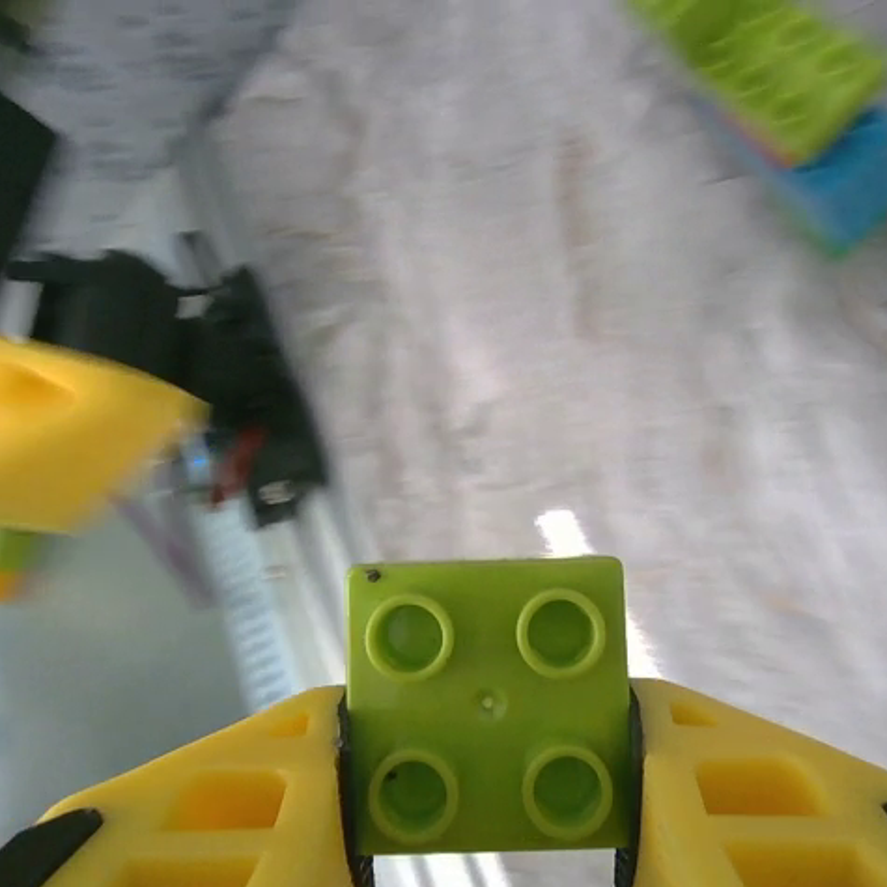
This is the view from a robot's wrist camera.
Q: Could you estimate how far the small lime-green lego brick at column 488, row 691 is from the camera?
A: 8.0cm
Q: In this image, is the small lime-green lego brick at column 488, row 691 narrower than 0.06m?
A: yep
